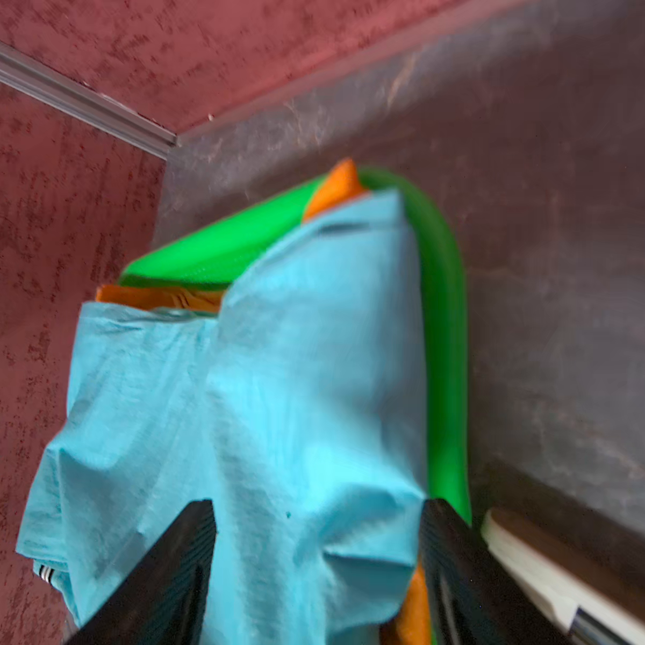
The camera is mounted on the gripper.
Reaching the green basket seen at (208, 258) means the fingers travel 8.2 centimetres to the left, 0.2 centimetres up and 20.5 centimetres forward.
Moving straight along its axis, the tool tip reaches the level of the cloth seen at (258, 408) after 6.5 centimetres.
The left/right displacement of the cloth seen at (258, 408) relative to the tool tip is 2.5 centimetres to the left.
